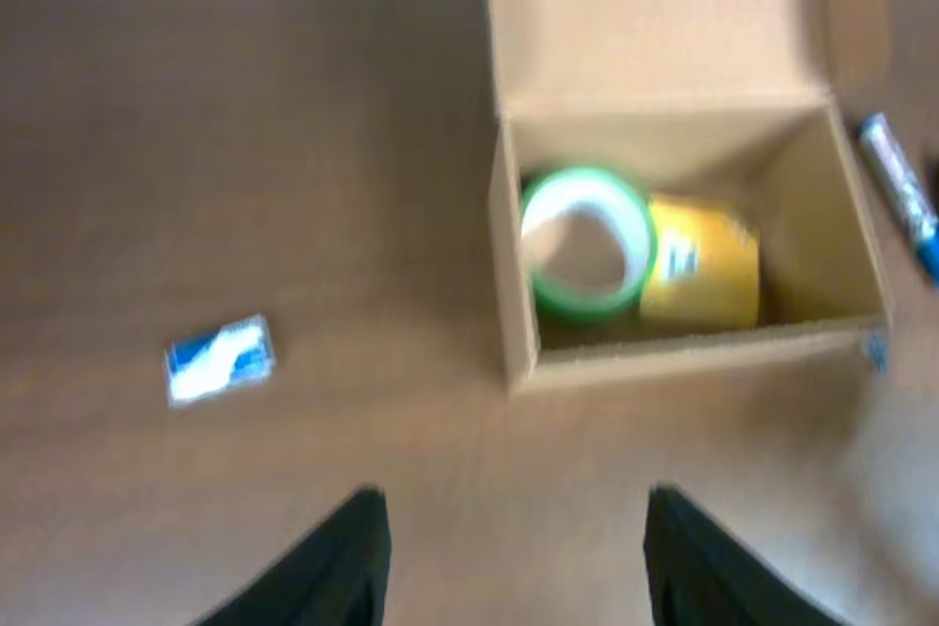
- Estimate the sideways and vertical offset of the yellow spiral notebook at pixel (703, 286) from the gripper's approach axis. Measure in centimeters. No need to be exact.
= right 12, down 8
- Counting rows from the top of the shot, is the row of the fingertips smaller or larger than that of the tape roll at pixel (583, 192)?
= larger
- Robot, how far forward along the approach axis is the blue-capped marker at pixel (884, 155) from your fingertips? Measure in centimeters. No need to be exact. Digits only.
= 36
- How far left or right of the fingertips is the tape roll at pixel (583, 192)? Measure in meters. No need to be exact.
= right 0.04
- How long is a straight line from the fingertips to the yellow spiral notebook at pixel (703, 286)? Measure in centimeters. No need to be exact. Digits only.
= 31
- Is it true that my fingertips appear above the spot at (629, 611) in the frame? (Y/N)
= Y
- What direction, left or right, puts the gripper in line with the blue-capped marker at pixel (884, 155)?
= right
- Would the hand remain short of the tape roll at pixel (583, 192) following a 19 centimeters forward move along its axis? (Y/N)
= Y
